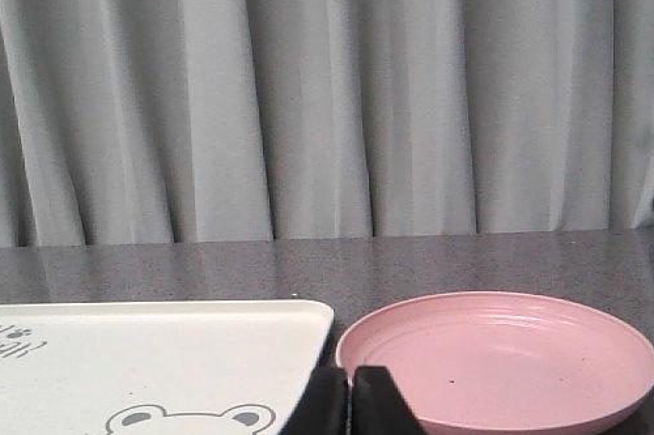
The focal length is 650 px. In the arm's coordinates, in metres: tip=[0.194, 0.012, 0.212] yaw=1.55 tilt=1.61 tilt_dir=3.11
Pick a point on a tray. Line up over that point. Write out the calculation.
Tray: at (77, 409)
Spot straight below the gripper: below the picture
Offset right in the picture ~ -0.185 m
Offset up in the picture ~ 0.268 m
Picture right, in the arm's axes = (cos(yaw), sin(yaw)) = (cos(1.55), sin(1.55)) = (0.021, 1.000)
Picture up, in the arm's axes = (-sin(yaw), cos(yaw)) = (-1.000, 0.021)
Move = offset right * picture right + offset up * picture up = -0.185 * (0.021, 1.000) + 0.268 * (-1.000, 0.021) = (-0.272, -0.179) m
New position = tip + move = (0.194, 0.012) + (-0.272, -0.179) = (-0.078, -0.167) m
Distance to move = sqrt((-0.272)**2 + (-0.179)**2) = 0.326 m
Lined up before the move (within 0.02 m)? 0.326 >= 0.02, so no
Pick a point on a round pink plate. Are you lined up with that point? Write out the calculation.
Round pink plate: at (496, 370)
Spot straight below the gripper: below the picture
Offset right in the picture ~ 0.092 m
Offset up in the picture ~ 0.280 m
Picture right, in the arm's axes = (cos(yaw), sin(yaw)) = (cos(1.55), sin(1.55)) = (0.021, 1.000)
Picture up, in the arm's axes = (-sin(yaw), cos(yaw)) = (-1.000, 0.021)
Move = offset right * picture right + offset up * picture up = 0.092 * (0.021, 1.000) + 0.280 * (-1.000, 0.021) = (-0.278, 0.098) m
New position = tip + move = (0.194, 0.012) + (-0.278, 0.098) = (-0.084, 0.110) m
Distance to move = sqrt((-0.278)**2 + 0.098**2) = 0.295 m
Lined up (within 0.02 m)? 0.295 >= 0.02, so no
